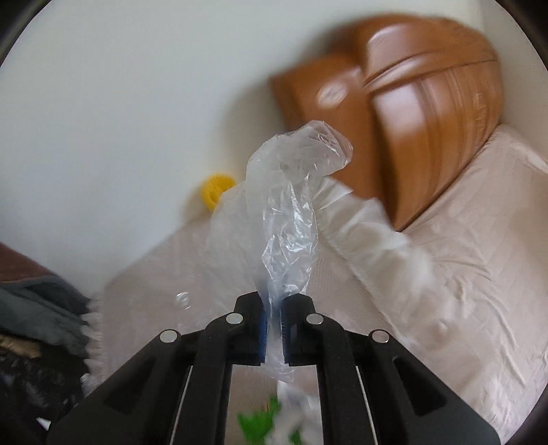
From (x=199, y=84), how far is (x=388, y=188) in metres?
0.429

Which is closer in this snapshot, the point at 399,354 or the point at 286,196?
the point at 399,354

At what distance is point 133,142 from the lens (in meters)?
0.294

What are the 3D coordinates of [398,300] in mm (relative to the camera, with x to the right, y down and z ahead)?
(151, 91, 211)

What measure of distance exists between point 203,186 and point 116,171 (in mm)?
184

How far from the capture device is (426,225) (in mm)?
540

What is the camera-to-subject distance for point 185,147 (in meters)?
0.344

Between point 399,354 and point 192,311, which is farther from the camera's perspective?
point 192,311

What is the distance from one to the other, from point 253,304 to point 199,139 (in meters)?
0.343

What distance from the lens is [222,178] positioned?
40.1 centimetres

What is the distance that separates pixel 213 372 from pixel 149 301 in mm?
398

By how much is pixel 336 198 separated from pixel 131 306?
475 mm

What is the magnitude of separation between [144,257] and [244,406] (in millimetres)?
401

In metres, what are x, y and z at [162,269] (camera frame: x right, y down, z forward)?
(-0.232, 0.093, 0.392)

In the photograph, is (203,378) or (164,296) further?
(164,296)

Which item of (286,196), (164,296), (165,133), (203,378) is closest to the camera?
(203,378)

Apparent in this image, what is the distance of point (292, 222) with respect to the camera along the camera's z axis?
9.8 cm

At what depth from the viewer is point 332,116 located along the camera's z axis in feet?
0.971

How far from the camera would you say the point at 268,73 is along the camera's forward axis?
1.008 feet

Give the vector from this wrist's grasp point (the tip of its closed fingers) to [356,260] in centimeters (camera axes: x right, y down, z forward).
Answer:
(10.8, 1.0, 13.5)

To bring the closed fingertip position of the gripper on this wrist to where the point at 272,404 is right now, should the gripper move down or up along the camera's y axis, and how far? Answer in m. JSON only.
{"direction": "down", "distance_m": 0.168}

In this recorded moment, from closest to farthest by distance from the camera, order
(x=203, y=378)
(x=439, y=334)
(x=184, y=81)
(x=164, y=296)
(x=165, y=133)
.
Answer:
(x=203, y=378) < (x=439, y=334) < (x=184, y=81) < (x=165, y=133) < (x=164, y=296)

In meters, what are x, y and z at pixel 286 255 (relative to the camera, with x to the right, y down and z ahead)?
(0.006, 0.014, 0.100)

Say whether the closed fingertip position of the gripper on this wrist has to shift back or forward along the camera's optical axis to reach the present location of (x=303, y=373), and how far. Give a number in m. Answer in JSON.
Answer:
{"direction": "forward", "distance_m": 0.080}

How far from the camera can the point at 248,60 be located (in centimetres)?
28.1

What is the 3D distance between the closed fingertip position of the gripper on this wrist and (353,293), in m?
0.162

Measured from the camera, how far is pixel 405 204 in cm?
43.9
